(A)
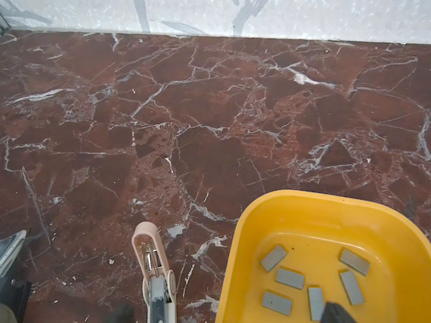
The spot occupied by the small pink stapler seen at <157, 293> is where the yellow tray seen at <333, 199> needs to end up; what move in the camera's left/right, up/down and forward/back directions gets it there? left 6.6 inches, down 3.5 inches and forward 0.6 inches
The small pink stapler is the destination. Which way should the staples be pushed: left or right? left
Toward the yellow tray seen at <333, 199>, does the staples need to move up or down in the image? up
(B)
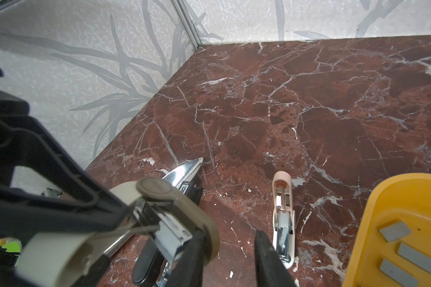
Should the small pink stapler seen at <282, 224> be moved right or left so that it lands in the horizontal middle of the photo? left
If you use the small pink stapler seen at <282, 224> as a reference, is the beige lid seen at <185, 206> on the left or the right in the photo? left
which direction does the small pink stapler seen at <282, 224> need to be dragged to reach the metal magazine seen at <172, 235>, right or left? left
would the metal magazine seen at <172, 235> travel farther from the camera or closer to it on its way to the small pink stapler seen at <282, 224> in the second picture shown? farther
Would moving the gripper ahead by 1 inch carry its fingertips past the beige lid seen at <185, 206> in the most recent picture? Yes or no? yes
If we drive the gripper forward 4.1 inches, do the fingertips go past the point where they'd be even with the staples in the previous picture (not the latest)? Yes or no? no
